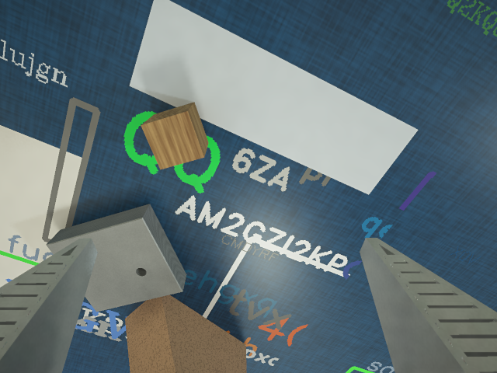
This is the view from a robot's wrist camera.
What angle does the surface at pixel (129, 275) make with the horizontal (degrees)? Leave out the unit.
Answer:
0
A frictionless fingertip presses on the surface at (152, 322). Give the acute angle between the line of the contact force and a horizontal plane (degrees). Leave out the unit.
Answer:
29
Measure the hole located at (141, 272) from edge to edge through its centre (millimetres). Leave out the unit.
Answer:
7
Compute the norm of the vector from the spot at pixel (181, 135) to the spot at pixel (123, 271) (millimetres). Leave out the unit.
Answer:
102
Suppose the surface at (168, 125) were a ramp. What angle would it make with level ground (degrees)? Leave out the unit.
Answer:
0
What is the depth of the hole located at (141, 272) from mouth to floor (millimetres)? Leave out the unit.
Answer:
5
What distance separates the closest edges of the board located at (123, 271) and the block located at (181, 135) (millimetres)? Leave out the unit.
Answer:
36
